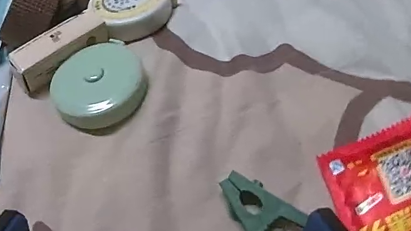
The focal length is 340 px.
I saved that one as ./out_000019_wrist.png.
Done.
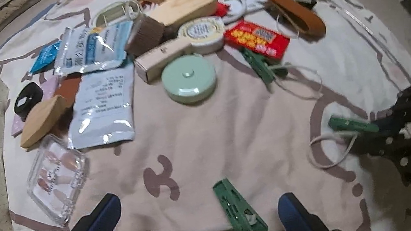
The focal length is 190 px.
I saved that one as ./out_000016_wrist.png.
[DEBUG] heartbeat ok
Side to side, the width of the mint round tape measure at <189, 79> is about 0.046 m.
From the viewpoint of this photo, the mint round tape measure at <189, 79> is 0.152 m away.
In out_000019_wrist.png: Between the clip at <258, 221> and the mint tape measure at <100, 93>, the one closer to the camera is the clip.
